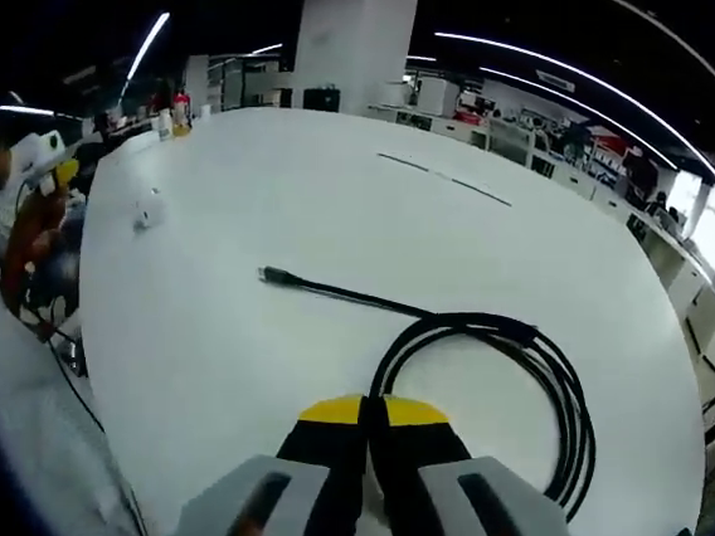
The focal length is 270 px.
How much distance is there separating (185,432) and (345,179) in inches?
15.01

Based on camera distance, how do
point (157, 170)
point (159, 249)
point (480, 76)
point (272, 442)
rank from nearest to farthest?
point (272, 442) < point (159, 249) < point (157, 170) < point (480, 76)

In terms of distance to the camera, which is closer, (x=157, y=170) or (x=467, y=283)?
(x=467, y=283)

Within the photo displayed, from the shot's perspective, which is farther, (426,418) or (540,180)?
(540,180)

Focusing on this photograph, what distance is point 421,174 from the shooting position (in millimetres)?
468

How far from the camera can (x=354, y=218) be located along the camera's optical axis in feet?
0.98

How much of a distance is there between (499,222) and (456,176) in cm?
19.0

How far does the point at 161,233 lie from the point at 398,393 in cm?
29.7

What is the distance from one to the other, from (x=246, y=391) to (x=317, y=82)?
3632mm

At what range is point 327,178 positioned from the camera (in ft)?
1.31

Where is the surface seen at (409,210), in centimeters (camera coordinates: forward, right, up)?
(33.0, 6.6, 7.4)

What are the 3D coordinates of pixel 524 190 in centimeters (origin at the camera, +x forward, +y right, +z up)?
(52.6, 39.5, 19.2)

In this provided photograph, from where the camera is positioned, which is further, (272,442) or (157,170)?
(157,170)

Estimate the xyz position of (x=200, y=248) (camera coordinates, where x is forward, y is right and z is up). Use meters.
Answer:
(0.229, -0.155, 0.021)

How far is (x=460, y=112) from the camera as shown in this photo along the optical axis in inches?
98.01

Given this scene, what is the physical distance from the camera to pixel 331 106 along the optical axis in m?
2.65

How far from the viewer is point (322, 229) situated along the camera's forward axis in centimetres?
27.2

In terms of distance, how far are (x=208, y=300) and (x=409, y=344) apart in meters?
0.15

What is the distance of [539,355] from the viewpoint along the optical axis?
16.3 centimetres

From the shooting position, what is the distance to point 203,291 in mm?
186

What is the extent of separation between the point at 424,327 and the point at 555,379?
114 millimetres

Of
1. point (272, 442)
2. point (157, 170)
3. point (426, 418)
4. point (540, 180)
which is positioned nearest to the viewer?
point (426, 418)

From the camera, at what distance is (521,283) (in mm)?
233
